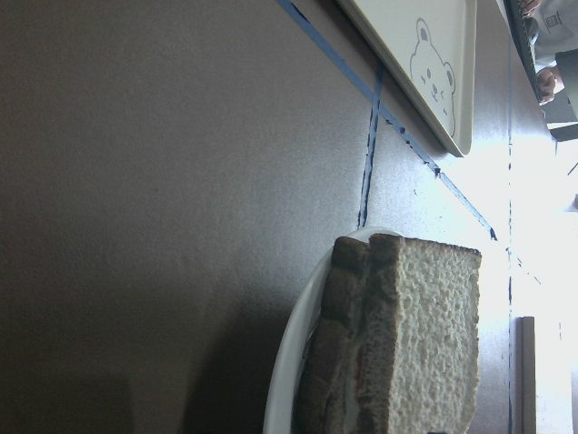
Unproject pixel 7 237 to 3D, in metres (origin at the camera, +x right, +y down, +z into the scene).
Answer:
(-0.083, 0.006, 0.124)

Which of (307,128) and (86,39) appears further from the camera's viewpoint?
(307,128)

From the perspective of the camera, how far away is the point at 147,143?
16.4cm

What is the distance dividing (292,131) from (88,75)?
0.112 m

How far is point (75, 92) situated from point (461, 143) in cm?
41.2

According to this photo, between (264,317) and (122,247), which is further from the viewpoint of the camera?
(264,317)

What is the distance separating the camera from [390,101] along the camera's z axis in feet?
1.111

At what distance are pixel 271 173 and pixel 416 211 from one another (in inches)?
7.49

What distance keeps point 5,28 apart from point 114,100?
0.123ft

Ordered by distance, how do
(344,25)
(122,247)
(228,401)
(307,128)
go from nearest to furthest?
(122,247), (228,401), (307,128), (344,25)

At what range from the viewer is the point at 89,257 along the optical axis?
0.476 feet

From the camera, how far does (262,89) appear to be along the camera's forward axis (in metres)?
0.217

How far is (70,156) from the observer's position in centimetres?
14.0

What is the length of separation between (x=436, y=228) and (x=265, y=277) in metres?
0.240

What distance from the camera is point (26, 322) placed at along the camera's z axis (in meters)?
0.128

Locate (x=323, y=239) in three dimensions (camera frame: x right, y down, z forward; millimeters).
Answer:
(21, 14, 255)

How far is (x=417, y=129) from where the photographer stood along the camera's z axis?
0.379 m

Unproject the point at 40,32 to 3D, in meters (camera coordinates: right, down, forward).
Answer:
(-0.080, -0.060, 0.137)

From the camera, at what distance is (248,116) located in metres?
0.208

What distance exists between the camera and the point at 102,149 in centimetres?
14.9

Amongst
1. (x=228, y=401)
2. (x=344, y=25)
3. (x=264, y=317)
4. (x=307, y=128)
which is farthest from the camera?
(x=344, y=25)

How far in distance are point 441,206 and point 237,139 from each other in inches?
10.79
